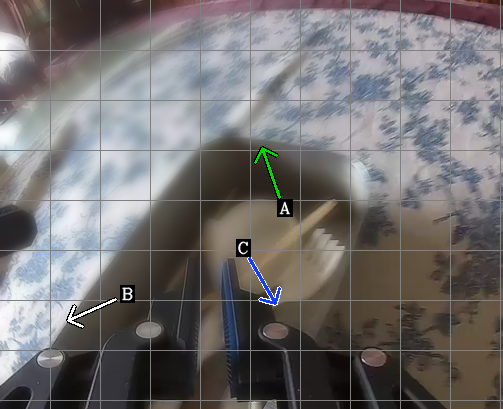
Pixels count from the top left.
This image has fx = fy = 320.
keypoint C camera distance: 19 centimeters
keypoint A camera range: 21 centimeters
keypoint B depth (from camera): 15 centimeters
